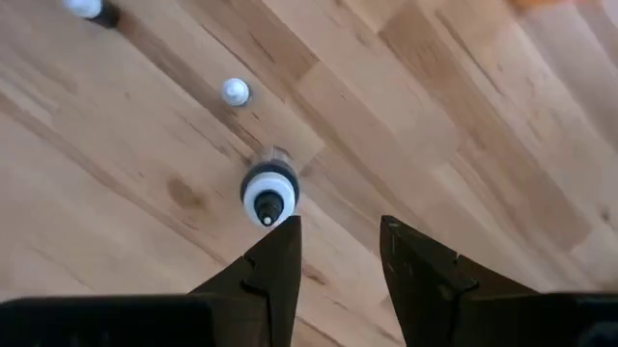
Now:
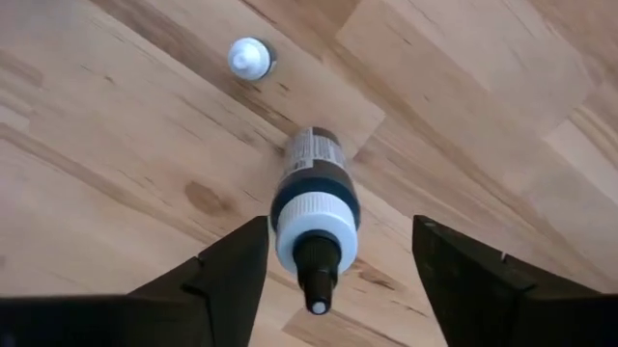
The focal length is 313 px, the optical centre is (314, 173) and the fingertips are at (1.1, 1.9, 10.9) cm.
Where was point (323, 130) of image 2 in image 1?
[280, 149]
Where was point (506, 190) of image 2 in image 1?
[408, 209]
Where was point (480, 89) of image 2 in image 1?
[391, 134]
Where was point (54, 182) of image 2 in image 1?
[60, 168]
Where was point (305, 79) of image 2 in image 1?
[271, 112]
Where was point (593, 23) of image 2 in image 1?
[457, 100]
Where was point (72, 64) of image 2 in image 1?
[102, 80]
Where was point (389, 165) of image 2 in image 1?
[327, 182]
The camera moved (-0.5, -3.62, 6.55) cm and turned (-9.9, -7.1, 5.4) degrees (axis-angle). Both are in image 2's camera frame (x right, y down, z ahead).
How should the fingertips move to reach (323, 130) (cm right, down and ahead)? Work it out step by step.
Same point in image 1: (280, 149)
Lens distortion: small
Corrected for the turn = (280, 149) rotated by (9.9, 7.1, -5.4) degrees = (314, 95)
Disparity in y = 95 - 130 = -35 px
Pixels from centre = 95 - 173 = -78 px
Depth = (focal length · move down - pixels from centre · move ahead) / disparity = (313 · (-3.62) - (-78) · 6.55) / (-35) = (-1133.06 - (-510.9)) / (-35) = -622.16 / (-35) = 17.8 cm
Right of the camera = (x - centre x) · depth / focal length = (323 - 314) · 17.8 / 313 = 0.5 cm
Down from the camera = (y - centre y) · depth / focal length = (130 - 173) · 17.8 / 313 = -2.4 cm
From the fingertips = (right, down, depth) - fingertips = (0.5, -2.4, 17.8) - (1.1, 1.9, 10.9) = (-0.6, -4.3, 6.9) cm
Would closing now pinch that exact spot? no
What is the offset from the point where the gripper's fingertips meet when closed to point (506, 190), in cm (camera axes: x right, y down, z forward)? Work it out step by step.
Same point in image 1: (408, 209)
Lens distortion: small
Corrected for the turn = (408, 209) rotated by (9.9, 7.1, -5.4) degrees = (452, 144)
Disparity in x = 452 - 506 = -54 px
Pixels from centre = 452 - 314 = 138 px
Depth = (focal length · move right - pixels from centre · move ahead) / disparity = (313 · (-0.5) - 138 · 6.55) / (-54) = (-156.5 - 903.9) / (-54) = -1060.4 / (-54) = 19.6 cm
Right of the camera ≈ 12.2 cm
Down from the camera ≈ 1.1 cm
From the fingertips = (right, down, depth) - fingertips = (12.2, 1.1, 19.6) - (1.1, 1.9, 10.9) = (11.1, -0.8, 8.7) cm
Would closing now pinch that exact spot? no
